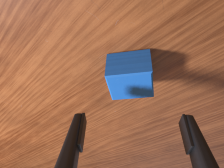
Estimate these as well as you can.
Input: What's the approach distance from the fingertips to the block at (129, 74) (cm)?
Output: roughly 2.9 cm
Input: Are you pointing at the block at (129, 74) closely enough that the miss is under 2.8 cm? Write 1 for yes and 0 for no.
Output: 1
